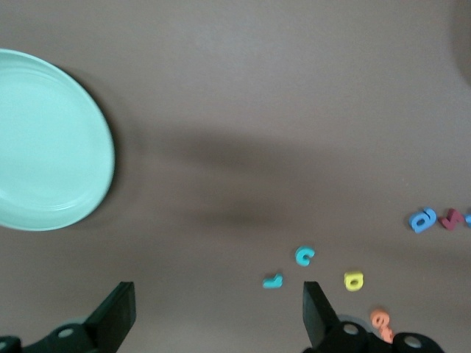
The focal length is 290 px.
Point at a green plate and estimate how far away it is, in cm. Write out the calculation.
Position in the image: (57, 151)
Edge pixels: (57, 68), (57, 228)
Span in pixels = 228 - 68 = 160 px
Actual span ~ 18.2 cm
Depth = focal length * actual span / span in pixels = 290 * 18.2 / 160 = 33.0 cm
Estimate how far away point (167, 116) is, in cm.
32.6
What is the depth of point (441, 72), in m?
0.32
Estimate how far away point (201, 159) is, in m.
0.34
